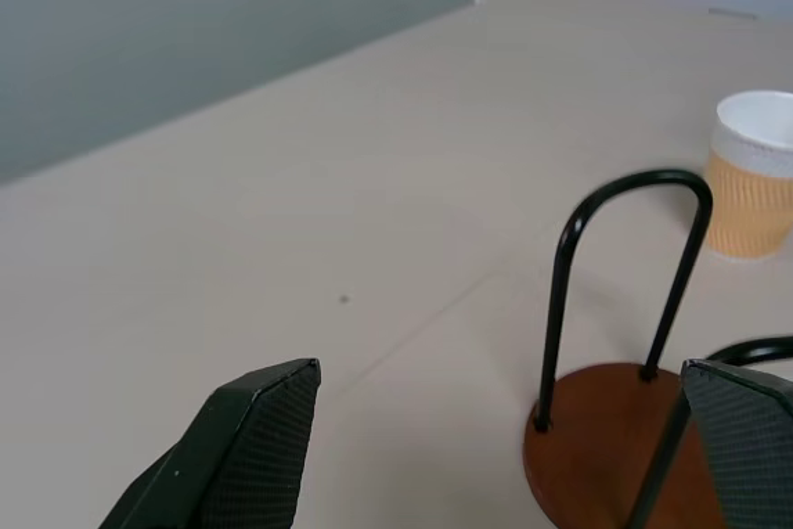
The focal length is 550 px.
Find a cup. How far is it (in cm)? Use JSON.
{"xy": [777, 144], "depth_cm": 29.1}
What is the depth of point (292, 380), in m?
0.09
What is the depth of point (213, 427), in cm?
7.0
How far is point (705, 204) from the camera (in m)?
0.21
